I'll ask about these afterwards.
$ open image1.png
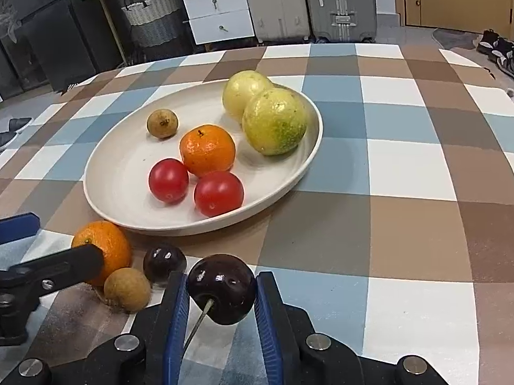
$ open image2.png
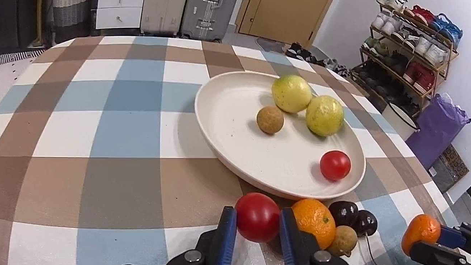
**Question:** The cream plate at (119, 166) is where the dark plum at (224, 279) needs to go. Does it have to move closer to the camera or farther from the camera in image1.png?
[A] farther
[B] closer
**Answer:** A

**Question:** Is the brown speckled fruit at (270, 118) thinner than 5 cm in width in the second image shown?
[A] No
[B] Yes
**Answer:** B

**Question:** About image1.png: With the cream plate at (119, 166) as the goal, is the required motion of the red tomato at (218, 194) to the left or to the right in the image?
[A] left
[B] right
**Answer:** A

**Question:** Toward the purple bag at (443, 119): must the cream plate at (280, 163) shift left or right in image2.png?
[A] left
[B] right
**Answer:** B

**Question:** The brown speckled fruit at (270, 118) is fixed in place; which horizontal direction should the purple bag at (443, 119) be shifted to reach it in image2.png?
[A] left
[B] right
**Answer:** A

